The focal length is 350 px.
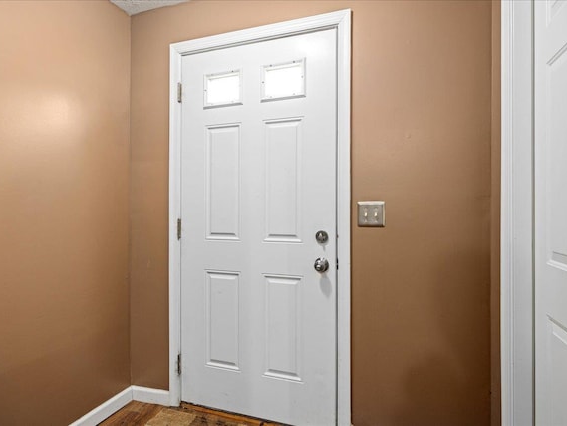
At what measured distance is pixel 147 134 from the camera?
2.12 m

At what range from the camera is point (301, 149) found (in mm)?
1817

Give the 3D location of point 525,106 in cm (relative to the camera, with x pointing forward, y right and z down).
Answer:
(125, 84, -37)

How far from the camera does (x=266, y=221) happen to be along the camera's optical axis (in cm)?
188

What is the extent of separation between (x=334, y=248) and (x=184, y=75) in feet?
4.28

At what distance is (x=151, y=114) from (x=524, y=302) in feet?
6.74

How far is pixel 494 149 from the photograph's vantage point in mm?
1507

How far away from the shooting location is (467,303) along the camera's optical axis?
1611mm

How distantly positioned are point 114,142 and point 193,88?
566mm

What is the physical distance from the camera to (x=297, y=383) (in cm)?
183

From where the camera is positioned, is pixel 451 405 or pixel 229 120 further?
pixel 229 120

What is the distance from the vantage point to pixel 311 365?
5.93ft

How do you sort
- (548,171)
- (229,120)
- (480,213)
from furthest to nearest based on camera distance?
(229,120) > (480,213) > (548,171)

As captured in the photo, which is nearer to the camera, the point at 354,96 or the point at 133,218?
the point at 354,96

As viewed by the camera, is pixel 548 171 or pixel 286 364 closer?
pixel 548 171

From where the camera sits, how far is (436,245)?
1.65 m

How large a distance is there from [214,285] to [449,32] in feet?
5.62

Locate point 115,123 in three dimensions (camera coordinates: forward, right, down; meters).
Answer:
(2.05, -0.99, -0.53)

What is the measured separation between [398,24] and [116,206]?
1.79 meters

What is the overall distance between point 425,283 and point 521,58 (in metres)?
0.98

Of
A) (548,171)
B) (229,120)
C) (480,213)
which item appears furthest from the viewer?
(229,120)

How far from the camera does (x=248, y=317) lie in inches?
75.4

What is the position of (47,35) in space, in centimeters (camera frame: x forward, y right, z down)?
(166, -113, -85)
